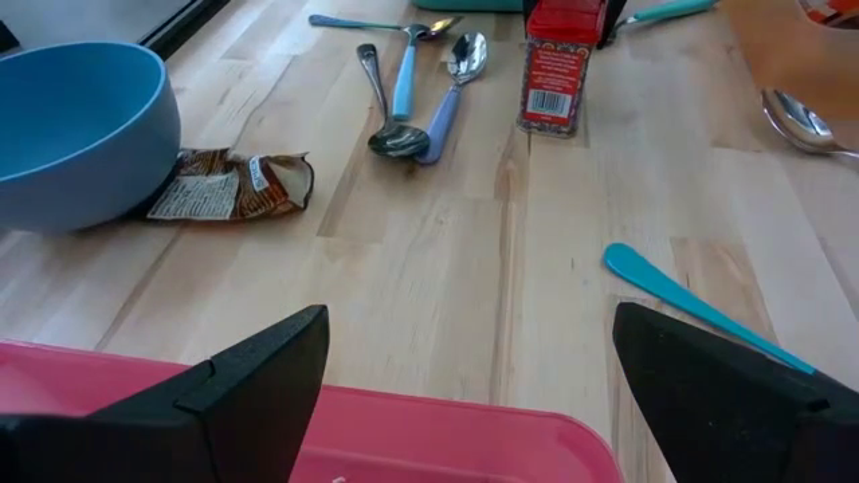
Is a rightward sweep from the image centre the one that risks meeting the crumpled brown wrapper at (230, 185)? no
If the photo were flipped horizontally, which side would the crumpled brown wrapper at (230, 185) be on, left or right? right
